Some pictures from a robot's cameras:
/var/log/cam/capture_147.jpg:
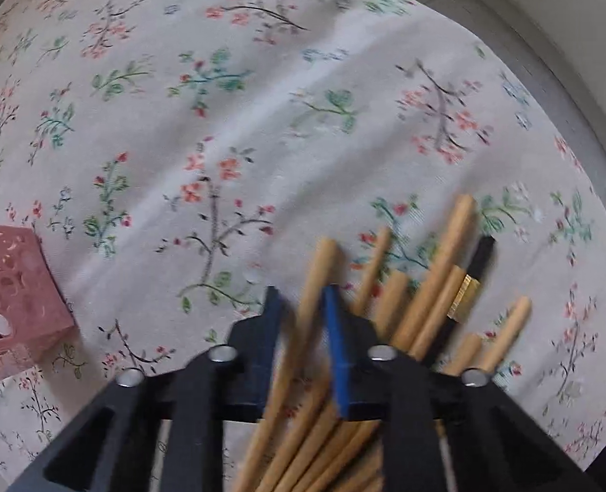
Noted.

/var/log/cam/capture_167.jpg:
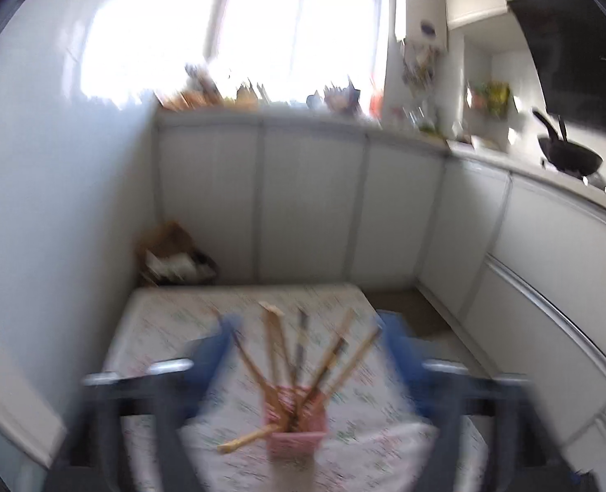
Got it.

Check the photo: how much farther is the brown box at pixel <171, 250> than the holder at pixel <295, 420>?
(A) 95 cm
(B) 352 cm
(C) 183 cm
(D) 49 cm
D
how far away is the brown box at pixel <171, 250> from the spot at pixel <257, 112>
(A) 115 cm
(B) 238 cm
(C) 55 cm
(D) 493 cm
C
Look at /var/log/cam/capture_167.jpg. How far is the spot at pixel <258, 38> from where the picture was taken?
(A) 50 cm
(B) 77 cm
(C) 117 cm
C
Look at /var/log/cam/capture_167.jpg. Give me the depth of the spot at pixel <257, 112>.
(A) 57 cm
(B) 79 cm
B
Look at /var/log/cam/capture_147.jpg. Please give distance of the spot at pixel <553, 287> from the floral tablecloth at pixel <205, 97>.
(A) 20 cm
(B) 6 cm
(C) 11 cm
A
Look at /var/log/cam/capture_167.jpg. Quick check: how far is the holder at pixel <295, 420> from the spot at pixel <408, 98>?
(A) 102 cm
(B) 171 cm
B
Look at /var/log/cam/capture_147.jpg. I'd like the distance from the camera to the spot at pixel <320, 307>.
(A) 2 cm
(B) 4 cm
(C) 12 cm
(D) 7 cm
C
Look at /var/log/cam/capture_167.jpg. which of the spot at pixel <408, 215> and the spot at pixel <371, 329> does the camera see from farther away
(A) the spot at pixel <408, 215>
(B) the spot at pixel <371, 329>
A
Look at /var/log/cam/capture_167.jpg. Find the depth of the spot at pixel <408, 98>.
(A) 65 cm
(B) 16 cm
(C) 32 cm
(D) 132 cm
D
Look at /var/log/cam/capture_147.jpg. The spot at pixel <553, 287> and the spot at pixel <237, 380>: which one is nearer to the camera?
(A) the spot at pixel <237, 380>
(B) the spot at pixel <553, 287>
A
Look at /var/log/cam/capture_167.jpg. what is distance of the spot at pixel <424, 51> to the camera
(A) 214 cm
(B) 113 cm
B
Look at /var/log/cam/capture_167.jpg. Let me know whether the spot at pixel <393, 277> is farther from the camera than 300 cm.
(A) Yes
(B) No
B
